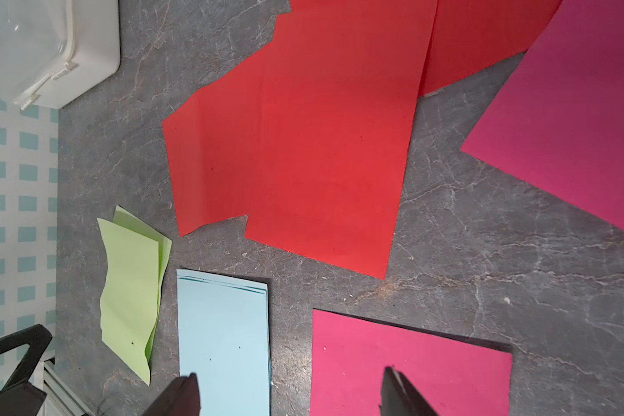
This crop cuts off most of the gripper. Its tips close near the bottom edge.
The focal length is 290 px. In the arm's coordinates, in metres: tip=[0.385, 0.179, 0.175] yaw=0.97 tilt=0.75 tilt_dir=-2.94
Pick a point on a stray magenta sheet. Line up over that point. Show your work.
Stray magenta sheet: at (599, 114)
Where the gripper would land: (401, 307)
Offset right in the picture ≈ 0.109 m
Offset up in the picture ≈ 0.117 m
Picture right, in the arm's axes = (cos(yaw), sin(yaw)) = (cos(0.97), sin(0.97)) = (0.565, 0.825)
Picture up, in the arm's axes = (-sin(yaw), cos(yaw)) = (-0.825, 0.565)
Move = offset right × picture right + offset up × picture up = 0.109 × (0.565, 0.825) + 0.117 × (-0.825, 0.565) = (-0.035, 0.156) m
New position = tip + move = (0.385, 0.179) + (-0.035, 0.156) = (0.350, 0.335) m
Distance to move = √((-0.035)² + 0.156²) = 0.160 m
Lined up already (within 0.02 m)? 0.160 ≥ 0.02, so no
